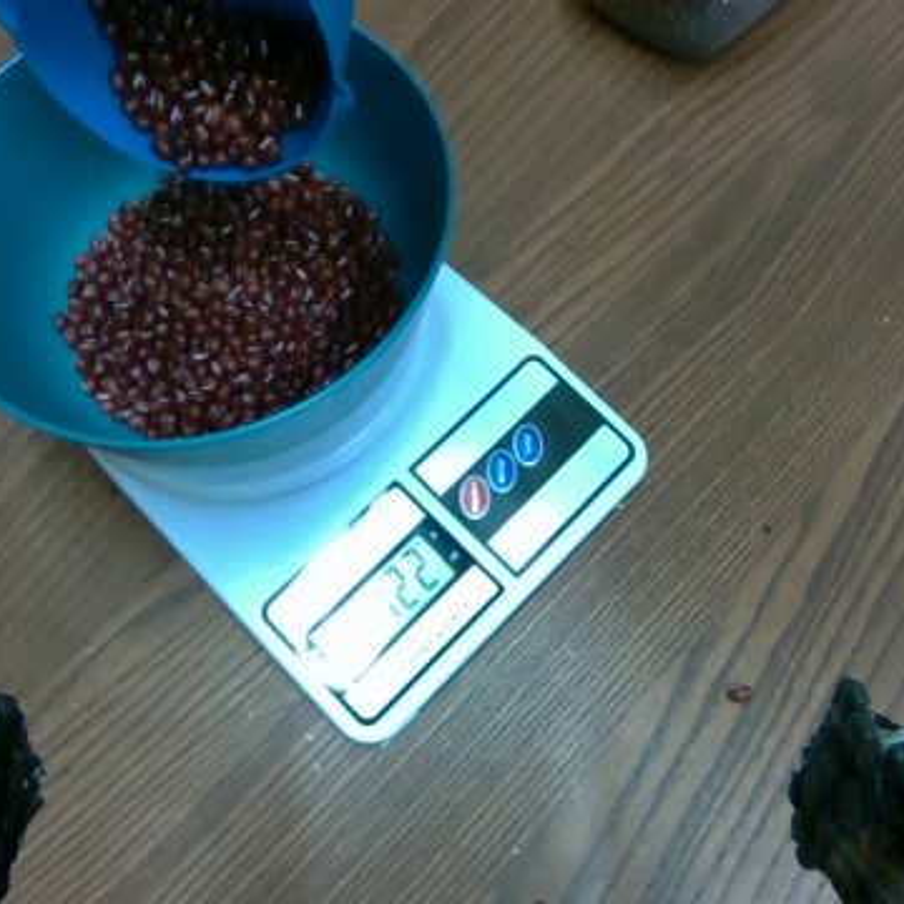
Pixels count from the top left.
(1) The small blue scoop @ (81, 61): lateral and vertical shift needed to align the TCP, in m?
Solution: left by 0.098m, then up by 0.071m
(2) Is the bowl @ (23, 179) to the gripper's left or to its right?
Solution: left
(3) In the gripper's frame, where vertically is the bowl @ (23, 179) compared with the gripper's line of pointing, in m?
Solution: up by 0.034m
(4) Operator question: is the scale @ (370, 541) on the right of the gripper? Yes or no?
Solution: no
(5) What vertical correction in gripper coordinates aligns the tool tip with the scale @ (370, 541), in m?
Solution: down by 0.084m
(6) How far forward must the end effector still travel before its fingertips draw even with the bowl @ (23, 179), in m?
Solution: about 0.227m
